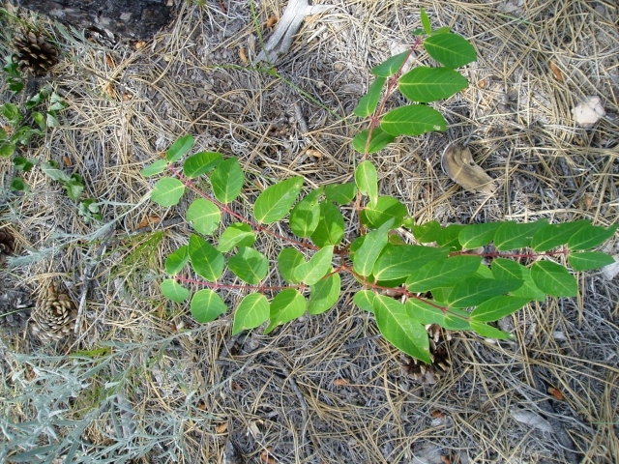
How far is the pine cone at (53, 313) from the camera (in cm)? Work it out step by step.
Opposite edges: (69, 297), (38, 337)
True span ≈ 7.0 cm
Span in pixels = √((69 - 38)² + (337 - 297)²) = 51 px
Focal length ≈ 610 px
Depth = focal length × true span / span in pixels = 610 × 7.0 / 51 = 83.7 cm
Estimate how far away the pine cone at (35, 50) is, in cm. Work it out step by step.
Opposite edges: (35, 31), (35, 75)
True span ≈ 6.1 cm
Span in pixels = 75 - 31 = 44 px
Depth = focal length × true span / span in pixels = 610 × 6.1 / 44 = 84.6 cm
